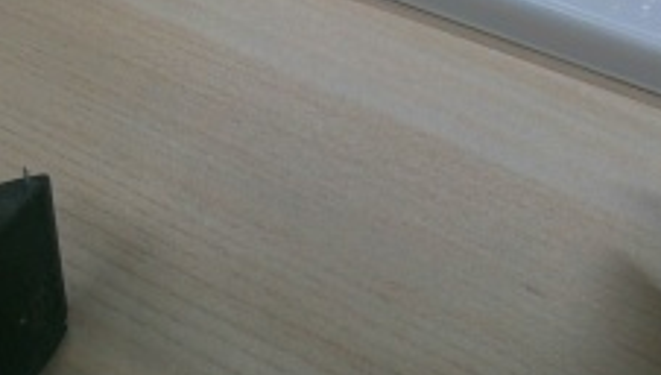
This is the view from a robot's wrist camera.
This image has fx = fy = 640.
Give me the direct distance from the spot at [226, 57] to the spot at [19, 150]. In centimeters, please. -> Approx. 4.0 centimeters
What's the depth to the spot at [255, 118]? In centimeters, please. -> Approx. 11.3 centimeters
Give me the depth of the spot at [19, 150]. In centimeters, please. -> Approx. 10.9 centimeters
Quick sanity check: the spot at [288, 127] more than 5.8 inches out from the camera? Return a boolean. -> False
